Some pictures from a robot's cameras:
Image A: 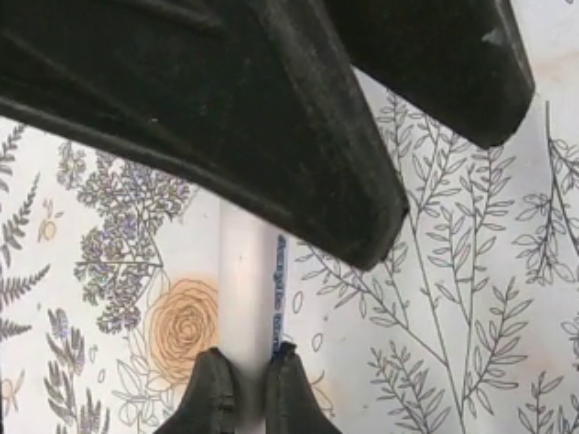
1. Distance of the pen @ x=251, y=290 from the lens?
12.8 centimetres.
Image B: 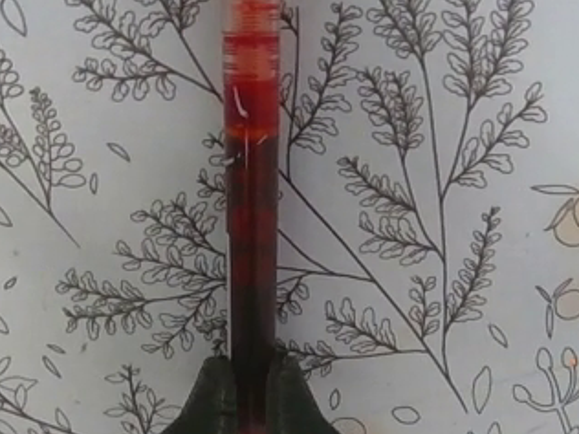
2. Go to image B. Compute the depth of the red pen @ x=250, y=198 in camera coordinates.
13.1 centimetres.
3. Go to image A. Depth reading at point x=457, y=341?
21.4 centimetres.
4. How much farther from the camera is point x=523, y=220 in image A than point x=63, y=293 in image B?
6.9 centimetres.
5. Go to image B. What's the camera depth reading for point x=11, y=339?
14.5 centimetres.
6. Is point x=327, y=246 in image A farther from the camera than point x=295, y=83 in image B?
No.
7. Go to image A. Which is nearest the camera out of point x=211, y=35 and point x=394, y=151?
Point x=211, y=35.
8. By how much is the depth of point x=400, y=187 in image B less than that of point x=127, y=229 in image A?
14.9 centimetres.
